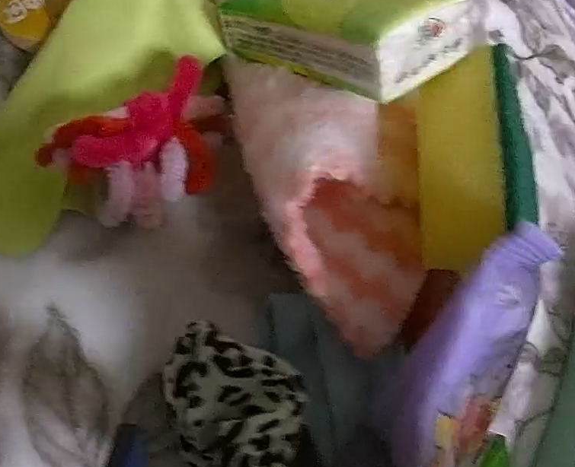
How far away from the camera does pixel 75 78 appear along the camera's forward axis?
0.12m

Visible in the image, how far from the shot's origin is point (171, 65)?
0.14 m

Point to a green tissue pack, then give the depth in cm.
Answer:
(347, 24), 10.9 cm

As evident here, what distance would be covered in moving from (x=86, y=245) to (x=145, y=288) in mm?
22

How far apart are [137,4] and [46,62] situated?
0.04m

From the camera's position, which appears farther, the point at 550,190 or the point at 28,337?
the point at 550,190

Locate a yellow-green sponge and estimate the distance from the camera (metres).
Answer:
(469,161), 0.119 metres

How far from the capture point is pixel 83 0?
12.1 centimetres

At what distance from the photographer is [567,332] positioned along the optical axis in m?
0.23

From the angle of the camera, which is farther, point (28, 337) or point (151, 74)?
point (151, 74)

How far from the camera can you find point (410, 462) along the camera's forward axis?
3.82 inches

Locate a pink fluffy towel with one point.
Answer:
[324, 176]

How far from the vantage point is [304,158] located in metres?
0.10

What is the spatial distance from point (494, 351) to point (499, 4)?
263 millimetres

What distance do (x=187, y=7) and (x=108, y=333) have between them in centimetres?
11.2

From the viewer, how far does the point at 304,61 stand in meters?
0.13

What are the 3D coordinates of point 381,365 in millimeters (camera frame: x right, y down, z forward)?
(30, 39, 137)

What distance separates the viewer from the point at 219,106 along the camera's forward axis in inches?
5.46

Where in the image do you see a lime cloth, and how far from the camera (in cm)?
[103,70], 12.9 cm

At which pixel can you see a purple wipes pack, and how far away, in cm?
(469, 359), 10.0 cm

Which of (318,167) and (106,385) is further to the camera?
(106,385)

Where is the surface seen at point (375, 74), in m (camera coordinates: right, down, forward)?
(0.022, -0.040, 0.110)
